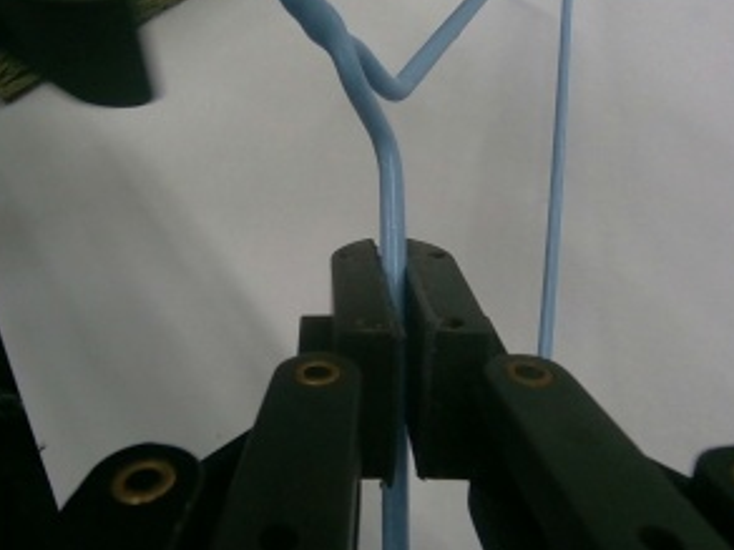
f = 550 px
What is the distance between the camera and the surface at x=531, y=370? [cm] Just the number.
7.7

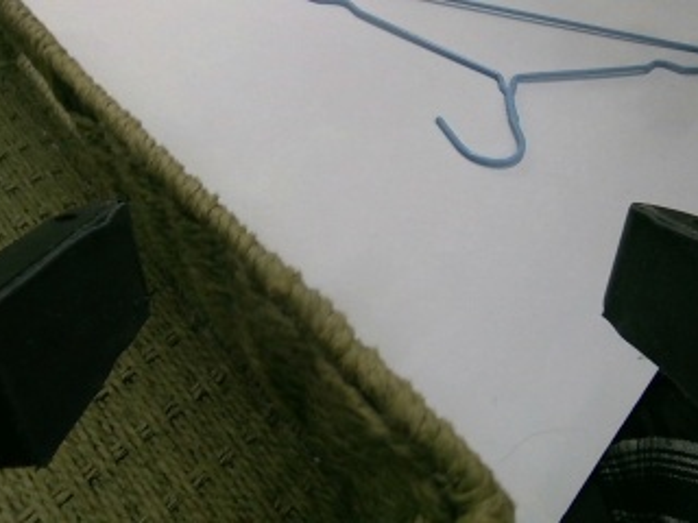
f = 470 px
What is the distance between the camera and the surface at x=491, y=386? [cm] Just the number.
21.0

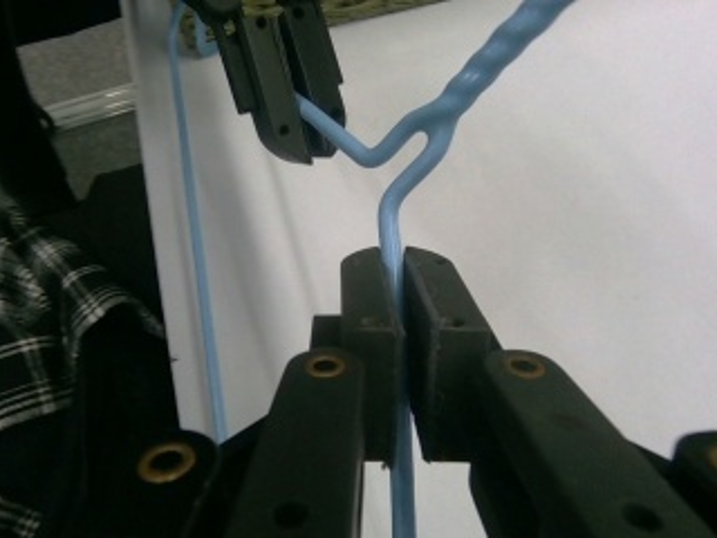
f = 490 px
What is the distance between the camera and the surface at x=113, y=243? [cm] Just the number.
35.3

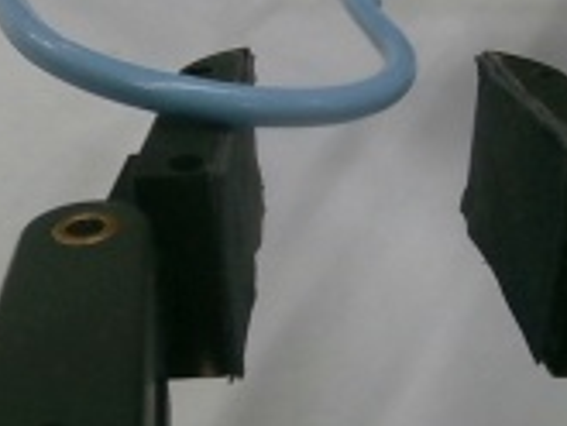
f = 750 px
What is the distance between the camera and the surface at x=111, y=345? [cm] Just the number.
6.5

